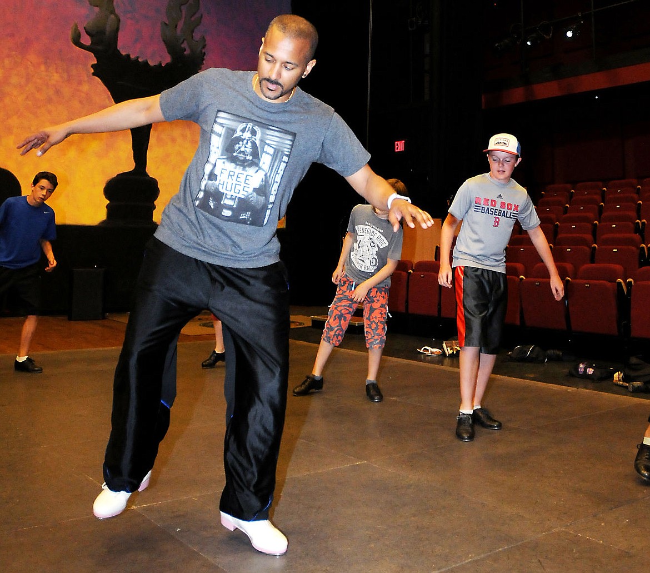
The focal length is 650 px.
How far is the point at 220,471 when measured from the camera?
3.05 metres

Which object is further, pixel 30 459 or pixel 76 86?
pixel 76 86

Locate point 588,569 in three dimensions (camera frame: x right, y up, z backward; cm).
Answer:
(85, -91, -210)

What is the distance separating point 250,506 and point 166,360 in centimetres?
57

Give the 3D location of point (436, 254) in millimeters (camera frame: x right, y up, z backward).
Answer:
(1631, 472, -9570)

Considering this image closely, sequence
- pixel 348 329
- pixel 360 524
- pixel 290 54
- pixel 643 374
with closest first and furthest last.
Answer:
pixel 290 54 → pixel 360 524 → pixel 643 374 → pixel 348 329

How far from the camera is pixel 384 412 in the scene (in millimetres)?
4297

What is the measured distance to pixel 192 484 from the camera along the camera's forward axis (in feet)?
9.32

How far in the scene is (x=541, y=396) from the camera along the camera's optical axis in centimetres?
484

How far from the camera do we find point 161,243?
2195 mm

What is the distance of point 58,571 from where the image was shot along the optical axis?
2.00 metres

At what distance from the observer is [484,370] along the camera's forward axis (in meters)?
3.92

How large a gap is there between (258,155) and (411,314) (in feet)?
20.2

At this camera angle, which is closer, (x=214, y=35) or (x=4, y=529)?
(x=4, y=529)

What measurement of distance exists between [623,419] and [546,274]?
2.94 metres

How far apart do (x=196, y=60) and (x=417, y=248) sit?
15.7 feet

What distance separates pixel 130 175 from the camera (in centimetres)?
1013

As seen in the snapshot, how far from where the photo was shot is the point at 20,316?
9445 mm

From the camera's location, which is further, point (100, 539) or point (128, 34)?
point (128, 34)

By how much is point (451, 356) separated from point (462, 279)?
2.97 metres

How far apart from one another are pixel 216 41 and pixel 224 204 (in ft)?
31.8

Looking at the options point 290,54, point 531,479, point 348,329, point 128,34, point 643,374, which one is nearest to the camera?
point 290,54

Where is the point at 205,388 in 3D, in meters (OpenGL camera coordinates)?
(-0.90, -0.77, -4.90)
